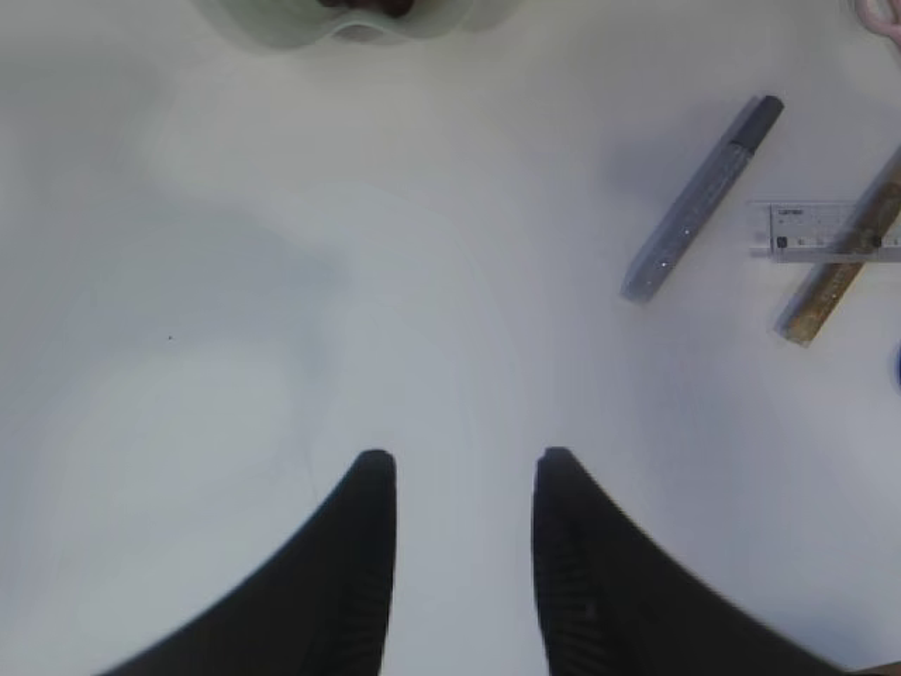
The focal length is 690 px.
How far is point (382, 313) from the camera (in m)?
0.35
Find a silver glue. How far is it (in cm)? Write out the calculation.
Pixel: (700, 197)
Endpoints: (628, 299), (774, 98)
Size in pixels = √((774 − 628)² + (299 − 98)²) = 248 px
Real size ≈ 12.9 cm
Depth = focal length × real size ÷ size in pixels = 690 × 12.9 ÷ 248 = 35.9 cm
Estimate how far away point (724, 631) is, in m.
0.07
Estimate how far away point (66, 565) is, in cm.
33.1
